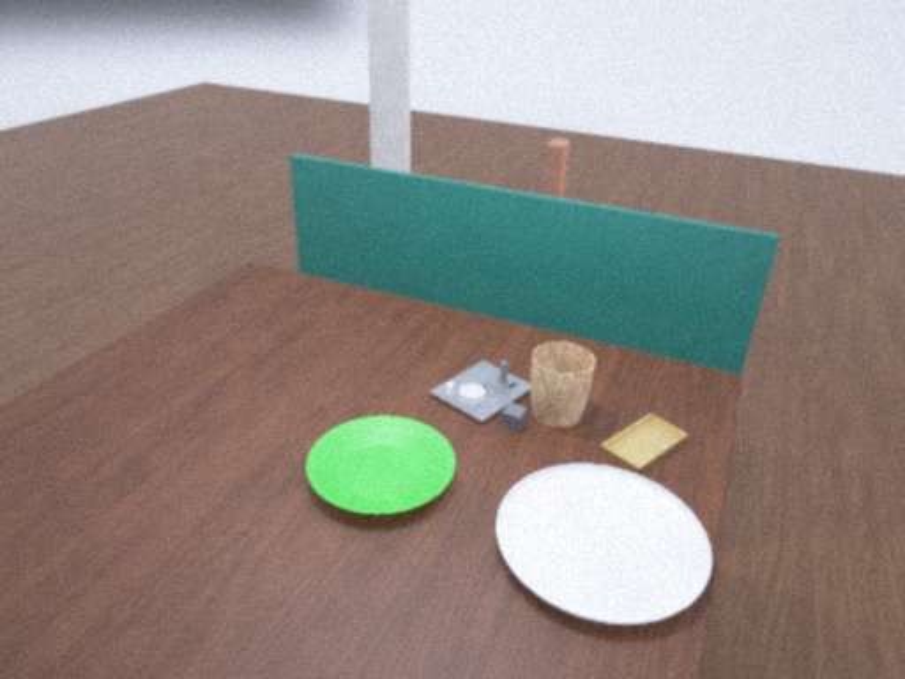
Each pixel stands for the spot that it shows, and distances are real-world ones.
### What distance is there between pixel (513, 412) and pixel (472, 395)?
approx. 7.9cm

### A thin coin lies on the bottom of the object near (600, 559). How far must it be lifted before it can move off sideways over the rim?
approx. 1.6cm

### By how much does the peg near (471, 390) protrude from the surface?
approx. 1.4cm

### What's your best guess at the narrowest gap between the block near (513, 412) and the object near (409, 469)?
approx. 10.5cm

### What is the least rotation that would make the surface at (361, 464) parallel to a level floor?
approx. 0 deg

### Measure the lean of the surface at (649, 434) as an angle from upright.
approx. 89 deg

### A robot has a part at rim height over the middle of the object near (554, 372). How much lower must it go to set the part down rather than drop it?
approx. 10.1cm

